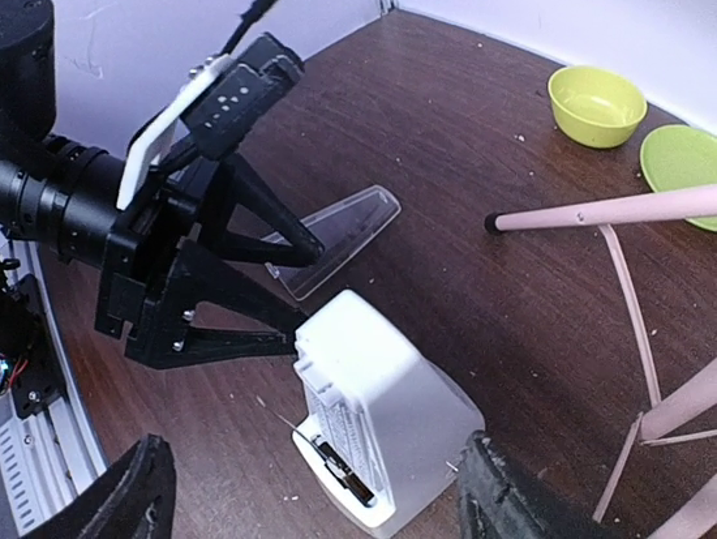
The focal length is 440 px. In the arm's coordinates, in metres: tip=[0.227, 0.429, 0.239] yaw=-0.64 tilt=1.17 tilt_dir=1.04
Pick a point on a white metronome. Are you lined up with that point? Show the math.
White metronome: pixel (382, 435)
Going straight down, the gripper lands at: (385, 512)
Gap right in the image ≈ 0.011 m
Gap up in the image ≈ 0.021 m
Image right, in the arm's axes = (cos(yaw), sin(yaw)) = (cos(-0.64), sin(-0.64)) = (0.802, -0.597)
Image up, in the arm's axes = (-sin(yaw), cos(yaw)) = (0.597, 0.802)
Move = gap right × image right + gap up × image up = 0.011 × (0.802, -0.597) + 0.021 × (0.597, 0.802) = (0.021, 0.010) m
Goal = tip + move = (0.227, 0.429) + (0.021, 0.010) = (0.248, 0.439) m
Length of the move = √(0.021² + 0.010²) = 0.023 m
Lined up (within 0.02 m)? 0.023 ≥ 0.02, so no
